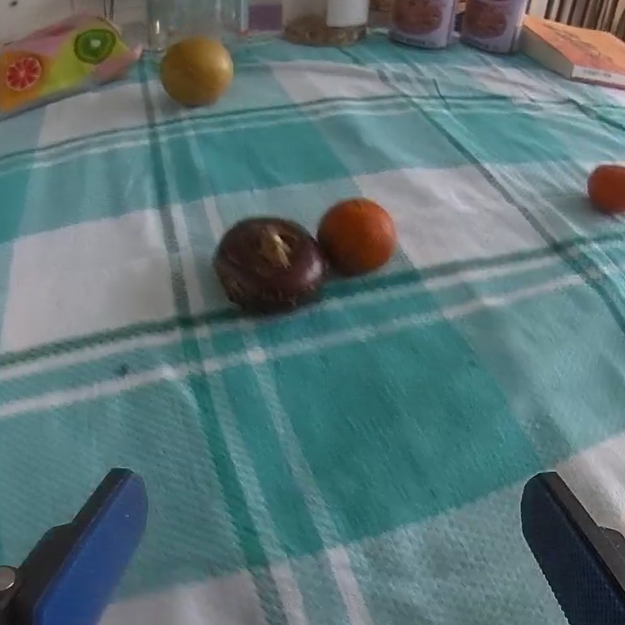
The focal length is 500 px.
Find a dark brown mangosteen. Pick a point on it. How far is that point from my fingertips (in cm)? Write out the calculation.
Where the fingertips would meet: at (328, 467), depth ≈ 13.1 cm
Dark brown mangosteen: at (269, 265), depth ≈ 17.7 cm
Forward = object depth − fingertip depth = 17.7 − 13.1 = 4.6 cm
Right of the fingertips ≈ -2.1 cm
Down from the fingertips ≈ -6.1 cm
Distance = √(forward² + right² + down²) = √(4.6² + (-2.1)² + (-6.1)²) = 7.9 cm
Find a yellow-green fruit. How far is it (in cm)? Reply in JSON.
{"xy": [196, 70], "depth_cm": 27.4}
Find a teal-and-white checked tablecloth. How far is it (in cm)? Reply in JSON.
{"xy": [337, 409], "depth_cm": 16.2}
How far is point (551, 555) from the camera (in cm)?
9.3
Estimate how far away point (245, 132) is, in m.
0.278
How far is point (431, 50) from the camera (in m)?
0.416
